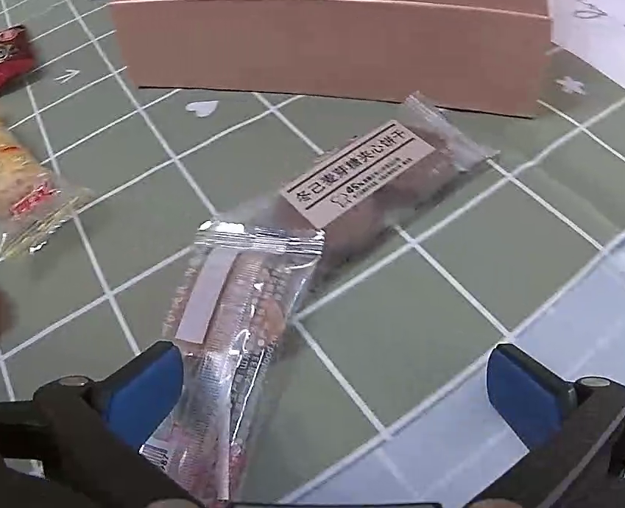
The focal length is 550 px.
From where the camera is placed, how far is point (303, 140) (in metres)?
0.227

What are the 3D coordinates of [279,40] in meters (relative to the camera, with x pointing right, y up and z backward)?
(-0.015, 0.091, -0.224)

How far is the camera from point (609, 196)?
192mm

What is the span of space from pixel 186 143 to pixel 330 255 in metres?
0.092

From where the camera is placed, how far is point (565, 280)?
173mm

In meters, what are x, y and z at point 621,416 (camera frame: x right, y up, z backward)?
(0.050, -0.027, -0.076)

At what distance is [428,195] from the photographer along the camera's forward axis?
0.663 feet

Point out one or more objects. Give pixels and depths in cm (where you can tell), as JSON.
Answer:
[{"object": "clear biscuit packet", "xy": [232, 337]}, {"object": "pink box", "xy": [327, 43], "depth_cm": 21.8}]

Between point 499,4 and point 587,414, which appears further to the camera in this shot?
point 499,4

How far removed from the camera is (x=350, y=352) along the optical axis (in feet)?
0.551

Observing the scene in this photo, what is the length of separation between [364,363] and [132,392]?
80 mm

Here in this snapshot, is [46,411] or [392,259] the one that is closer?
[46,411]

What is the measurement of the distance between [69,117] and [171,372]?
7.73 inches

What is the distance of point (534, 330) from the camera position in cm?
16.4

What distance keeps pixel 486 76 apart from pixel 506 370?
139mm

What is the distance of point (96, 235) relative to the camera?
8.18 inches

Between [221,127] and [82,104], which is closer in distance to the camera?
[221,127]

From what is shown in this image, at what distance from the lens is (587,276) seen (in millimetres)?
173
